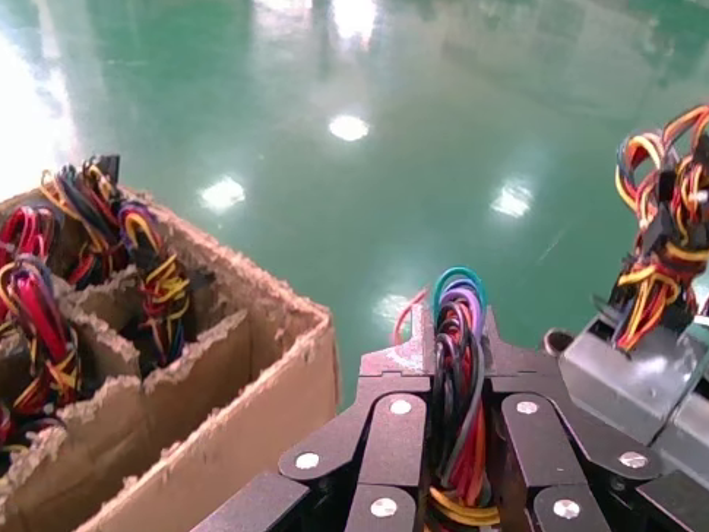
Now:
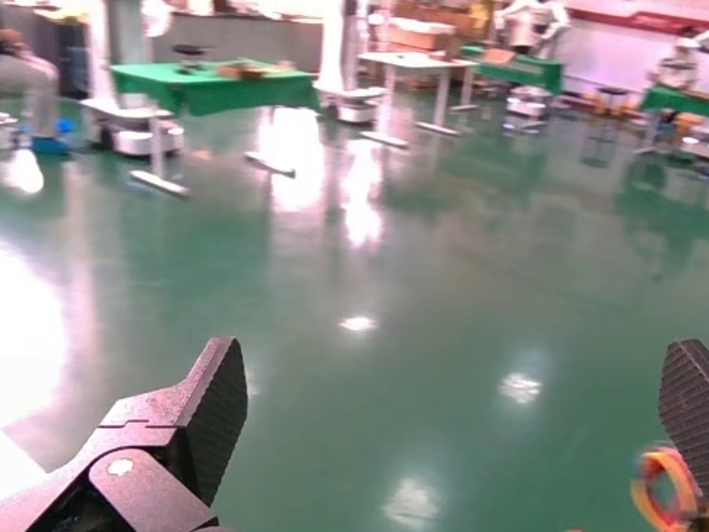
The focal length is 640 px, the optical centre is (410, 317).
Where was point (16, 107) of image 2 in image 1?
out of view
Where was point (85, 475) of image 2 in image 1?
on the gripper
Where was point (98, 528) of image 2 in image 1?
on the gripper
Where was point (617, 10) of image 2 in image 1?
out of view
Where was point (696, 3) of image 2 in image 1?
out of view
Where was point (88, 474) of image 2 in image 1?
on the gripper
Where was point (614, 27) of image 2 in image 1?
out of view
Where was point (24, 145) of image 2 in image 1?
out of view
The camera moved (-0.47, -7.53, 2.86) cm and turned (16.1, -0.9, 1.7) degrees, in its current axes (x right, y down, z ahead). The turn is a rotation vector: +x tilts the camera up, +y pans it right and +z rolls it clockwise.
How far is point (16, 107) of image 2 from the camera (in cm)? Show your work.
Match in image 1: out of view, so can't triangulate
Depth by eye ≈ 314.0 cm
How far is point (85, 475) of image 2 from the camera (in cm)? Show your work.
Match in image 1: it moves with the camera, so can't triangulate
Depth by eye ≈ 10.0 cm
